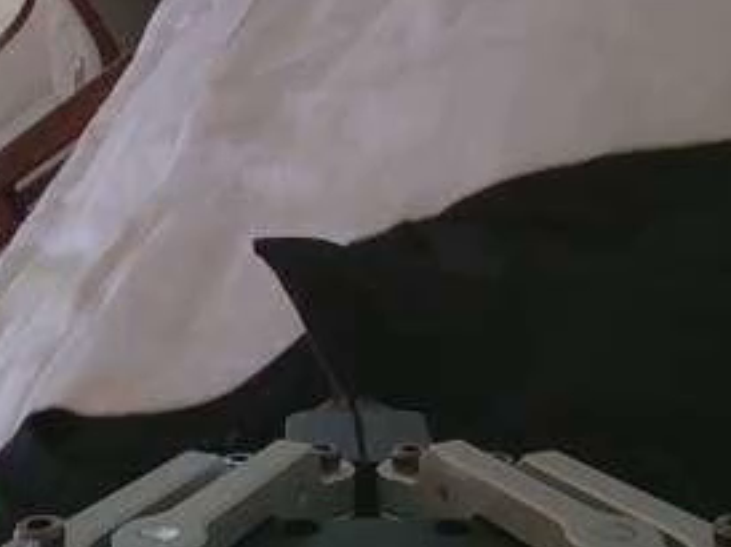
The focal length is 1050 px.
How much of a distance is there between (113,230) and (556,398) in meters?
0.463

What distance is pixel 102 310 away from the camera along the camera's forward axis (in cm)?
55.0

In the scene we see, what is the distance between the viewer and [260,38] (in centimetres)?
81.8

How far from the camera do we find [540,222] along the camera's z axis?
368 millimetres

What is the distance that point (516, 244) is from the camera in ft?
1.186

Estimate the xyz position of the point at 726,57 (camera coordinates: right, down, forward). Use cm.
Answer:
(13.0, -7.9, 38.1)

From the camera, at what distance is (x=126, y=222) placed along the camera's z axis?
682 millimetres

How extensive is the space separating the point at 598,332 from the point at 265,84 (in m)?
0.463

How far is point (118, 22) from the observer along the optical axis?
2966mm

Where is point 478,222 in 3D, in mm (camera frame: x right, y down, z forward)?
(41, -19, 383)

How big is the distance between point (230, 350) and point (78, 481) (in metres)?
0.080

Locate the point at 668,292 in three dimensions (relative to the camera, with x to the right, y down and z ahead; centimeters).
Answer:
(8.4, 0.5, 29.8)

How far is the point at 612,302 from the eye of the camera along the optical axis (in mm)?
308

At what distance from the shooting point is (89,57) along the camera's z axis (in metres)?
2.969

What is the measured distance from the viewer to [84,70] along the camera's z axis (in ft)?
10.030

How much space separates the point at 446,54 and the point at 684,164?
207mm
